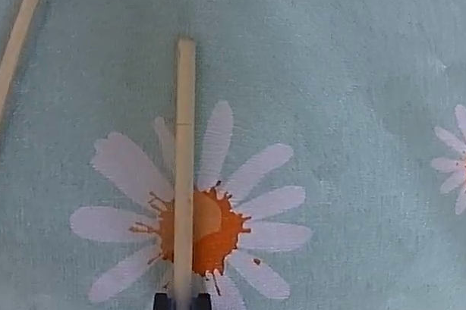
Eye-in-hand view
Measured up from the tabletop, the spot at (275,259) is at 0.0 inches.
